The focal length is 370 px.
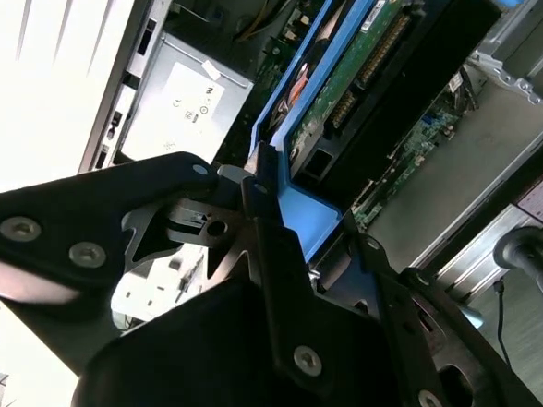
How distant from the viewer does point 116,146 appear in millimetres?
317

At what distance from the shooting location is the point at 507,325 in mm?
1916

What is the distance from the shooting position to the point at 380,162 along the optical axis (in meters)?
0.126

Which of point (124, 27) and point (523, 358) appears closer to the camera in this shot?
point (124, 27)

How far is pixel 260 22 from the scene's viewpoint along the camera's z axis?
0.394 meters

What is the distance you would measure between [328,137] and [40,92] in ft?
1.520

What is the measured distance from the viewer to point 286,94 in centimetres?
21.1

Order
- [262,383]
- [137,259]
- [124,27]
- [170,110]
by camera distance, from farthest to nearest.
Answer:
[170,110] > [124,27] > [137,259] > [262,383]

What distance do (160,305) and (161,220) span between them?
0.594m

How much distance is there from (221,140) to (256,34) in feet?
0.556

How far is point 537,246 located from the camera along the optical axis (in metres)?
0.563

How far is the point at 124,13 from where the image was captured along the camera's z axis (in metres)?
0.261

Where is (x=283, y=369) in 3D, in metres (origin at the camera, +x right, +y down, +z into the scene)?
(0.002, 0.028, 0.060)

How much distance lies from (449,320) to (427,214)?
0.348 m

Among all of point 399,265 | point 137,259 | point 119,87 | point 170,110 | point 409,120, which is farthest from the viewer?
point 399,265

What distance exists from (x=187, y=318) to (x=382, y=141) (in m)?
0.086

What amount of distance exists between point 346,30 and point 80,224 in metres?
0.117

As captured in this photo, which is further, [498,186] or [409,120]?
[498,186]

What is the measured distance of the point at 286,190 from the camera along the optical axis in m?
0.127

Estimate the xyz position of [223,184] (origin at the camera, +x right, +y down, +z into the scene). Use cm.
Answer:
(-1.5, -0.6, 11.4)

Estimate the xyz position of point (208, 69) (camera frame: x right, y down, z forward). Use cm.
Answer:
(-5.0, -10.7, 29.2)

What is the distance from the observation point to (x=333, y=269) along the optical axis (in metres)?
0.126

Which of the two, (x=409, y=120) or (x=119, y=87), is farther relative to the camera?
(x=119, y=87)
